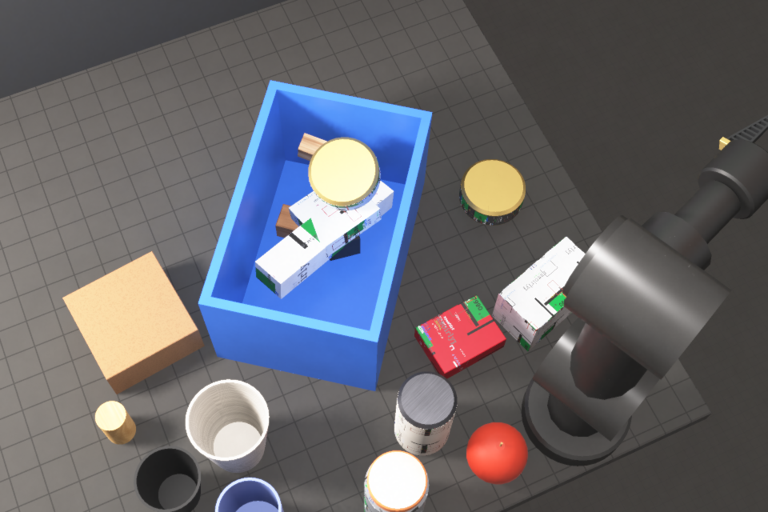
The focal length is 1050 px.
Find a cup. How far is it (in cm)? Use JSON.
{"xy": [229, 425], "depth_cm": 125.0}
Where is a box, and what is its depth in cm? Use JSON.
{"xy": [538, 295], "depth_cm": 125.6}
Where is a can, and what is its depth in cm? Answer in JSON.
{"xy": [425, 413], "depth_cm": 114.0}
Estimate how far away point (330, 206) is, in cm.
126.0
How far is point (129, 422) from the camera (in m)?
1.213
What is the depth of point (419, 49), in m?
1.496
